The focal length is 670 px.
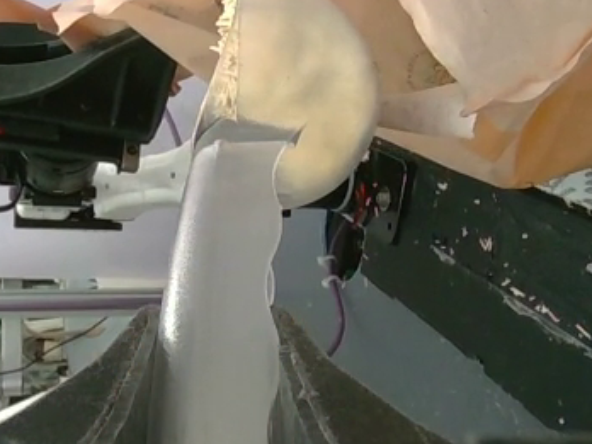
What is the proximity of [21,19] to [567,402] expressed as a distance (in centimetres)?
33.5

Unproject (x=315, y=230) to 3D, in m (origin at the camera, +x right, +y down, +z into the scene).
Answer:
(0.019, 0.009, 0.716)

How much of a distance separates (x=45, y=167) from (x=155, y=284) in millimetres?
523

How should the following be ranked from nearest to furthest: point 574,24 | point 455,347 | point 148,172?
point 574,24, point 455,347, point 148,172

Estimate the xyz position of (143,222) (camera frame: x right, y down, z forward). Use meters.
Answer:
(-0.207, 0.000, 0.892)

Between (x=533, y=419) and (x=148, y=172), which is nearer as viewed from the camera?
(x=533, y=419)

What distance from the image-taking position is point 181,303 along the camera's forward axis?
0.415 ft

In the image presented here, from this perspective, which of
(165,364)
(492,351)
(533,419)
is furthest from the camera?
(492,351)

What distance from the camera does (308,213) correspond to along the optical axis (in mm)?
733

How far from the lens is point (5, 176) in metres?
0.421

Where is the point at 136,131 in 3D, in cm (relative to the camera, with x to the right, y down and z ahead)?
(-8.5, -4.8, 35.1)

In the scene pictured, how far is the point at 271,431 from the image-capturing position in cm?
11.3

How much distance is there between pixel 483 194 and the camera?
0.457 meters

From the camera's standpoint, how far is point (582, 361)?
14.42 inches

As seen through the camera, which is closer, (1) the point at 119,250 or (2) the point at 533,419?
(2) the point at 533,419

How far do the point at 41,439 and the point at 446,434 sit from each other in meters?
0.449

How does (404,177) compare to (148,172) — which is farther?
(148,172)

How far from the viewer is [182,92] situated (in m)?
0.875

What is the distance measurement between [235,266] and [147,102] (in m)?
0.224

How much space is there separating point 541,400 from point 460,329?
8.5 cm

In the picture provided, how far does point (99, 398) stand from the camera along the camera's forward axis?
89 millimetres

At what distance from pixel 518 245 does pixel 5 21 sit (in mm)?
314

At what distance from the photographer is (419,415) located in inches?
20.36
